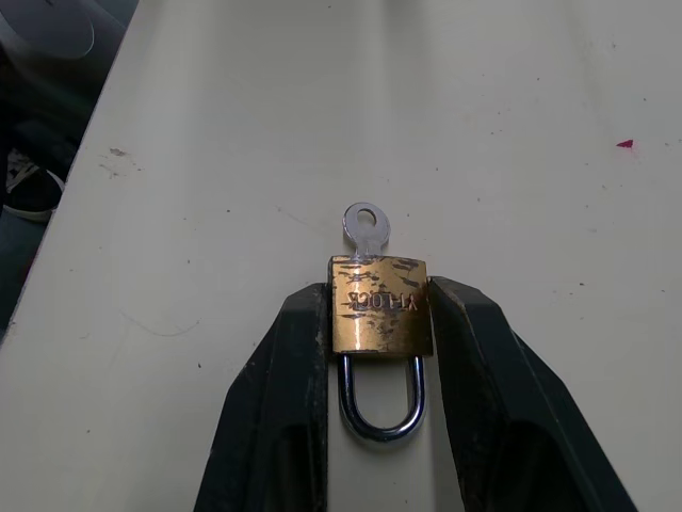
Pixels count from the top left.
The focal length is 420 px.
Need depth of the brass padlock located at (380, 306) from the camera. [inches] 3.8 in
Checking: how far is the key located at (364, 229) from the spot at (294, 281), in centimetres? 2.3 cm
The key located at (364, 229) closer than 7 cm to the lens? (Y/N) N
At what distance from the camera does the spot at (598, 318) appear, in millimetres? 114 mm
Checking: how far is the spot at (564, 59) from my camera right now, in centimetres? 15.1 cm
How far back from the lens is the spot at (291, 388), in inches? 2.6 in
